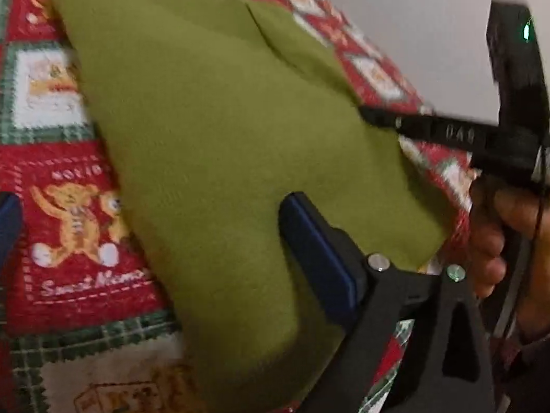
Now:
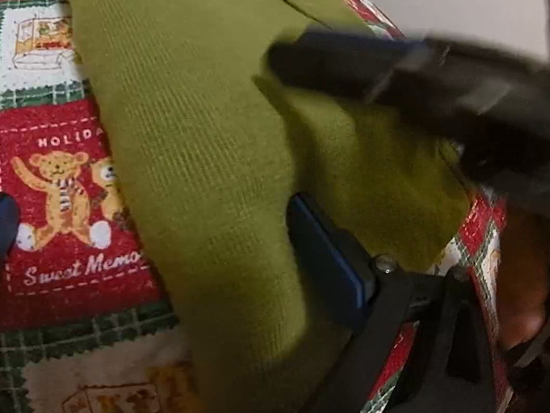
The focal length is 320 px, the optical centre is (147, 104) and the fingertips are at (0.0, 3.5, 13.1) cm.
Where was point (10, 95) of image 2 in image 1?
[27, 132]
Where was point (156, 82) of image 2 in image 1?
[154, 121]
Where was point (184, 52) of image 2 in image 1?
[180, 95]
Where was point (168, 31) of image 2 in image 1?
[165, 75]
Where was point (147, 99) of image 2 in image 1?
[147, 136]
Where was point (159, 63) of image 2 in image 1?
[157, 104]
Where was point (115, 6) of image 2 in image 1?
[118, 52]
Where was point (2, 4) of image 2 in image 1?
[15, 46]
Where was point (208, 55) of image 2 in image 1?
[201, 97]
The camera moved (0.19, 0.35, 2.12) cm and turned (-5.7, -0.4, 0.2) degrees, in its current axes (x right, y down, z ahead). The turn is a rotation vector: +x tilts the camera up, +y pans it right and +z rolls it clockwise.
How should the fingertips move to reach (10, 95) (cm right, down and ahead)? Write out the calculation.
Match in image 1: (27, 132)
Lens distortion: too large to triangulate
Estimated depth: about 14.0 cm
Right of the camera: about -6.4 cm
Down from the camera: about -0.4 cm
Offset = (right, down, depth) - fingertips = (-6.4, -0.4, 14.0) - (0.0, 3.5, 13.1) = (-6.4, -3.9, 0.9) cm
Between the fingers? no
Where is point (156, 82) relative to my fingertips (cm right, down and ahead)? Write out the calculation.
Match in image 1: (154, 121)
Lens distortion: small
Without the rotation = (154, 121) rotated by (5.7, 0.4, -0.2) degrees = (156, 89)
Shift in y = 89 - 82 = 7 px, too small to triangulate
Estimated depth: about 11.3 cm
Right of the camera = (x - centre x) * depth / focal length = (156 - 147) * 11.3 / 320 = 0.3 cm
Down from the camera = (y - centre y) * depth / focal length = (82 - 104) * 11.3 / 320 = -0.8 cm
Offset = (right, down, depth) - fingertips = (0.3, -0.8, 11.3) - (0.0, 3.5, 13.1) = (0.3, -4.3, -1.8) cm
Between the fingers? no
